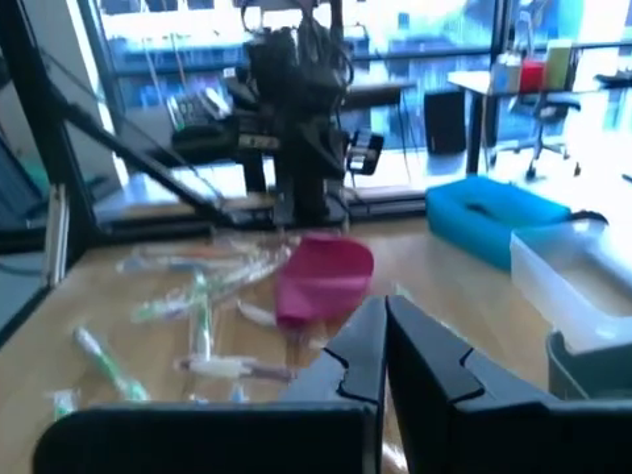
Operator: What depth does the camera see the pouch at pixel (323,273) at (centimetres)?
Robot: around 54.1 centimetres
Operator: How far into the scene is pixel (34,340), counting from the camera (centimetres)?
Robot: around 49.8 centimetres
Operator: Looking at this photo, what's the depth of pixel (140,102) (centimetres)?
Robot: around 349.1 centimetres
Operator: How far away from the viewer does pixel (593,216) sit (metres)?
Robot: around 0.586 metres
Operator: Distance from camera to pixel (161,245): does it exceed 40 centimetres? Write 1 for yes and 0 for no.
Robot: 1
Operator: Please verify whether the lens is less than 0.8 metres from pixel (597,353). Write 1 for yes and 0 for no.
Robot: 1
